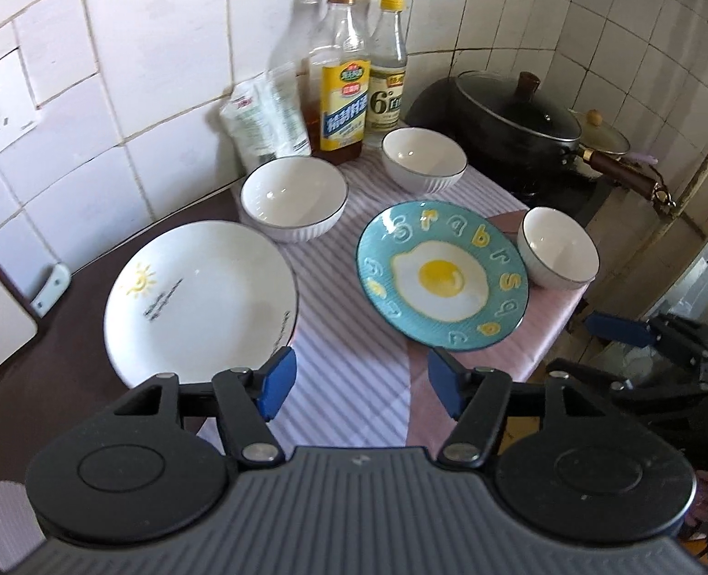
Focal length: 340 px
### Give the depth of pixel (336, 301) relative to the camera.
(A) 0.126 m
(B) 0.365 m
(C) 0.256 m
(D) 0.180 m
B

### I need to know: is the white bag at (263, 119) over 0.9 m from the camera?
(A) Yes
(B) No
B

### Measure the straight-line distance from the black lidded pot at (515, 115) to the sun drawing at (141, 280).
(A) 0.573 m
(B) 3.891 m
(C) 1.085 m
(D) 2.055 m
A

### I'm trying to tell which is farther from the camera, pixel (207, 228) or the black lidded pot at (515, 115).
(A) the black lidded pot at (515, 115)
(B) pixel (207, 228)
A

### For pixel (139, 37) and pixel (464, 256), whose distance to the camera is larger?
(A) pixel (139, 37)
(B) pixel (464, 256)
B

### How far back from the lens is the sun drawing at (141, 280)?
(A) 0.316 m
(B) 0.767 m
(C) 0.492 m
A

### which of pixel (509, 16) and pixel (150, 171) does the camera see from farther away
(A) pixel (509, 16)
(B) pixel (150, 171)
A

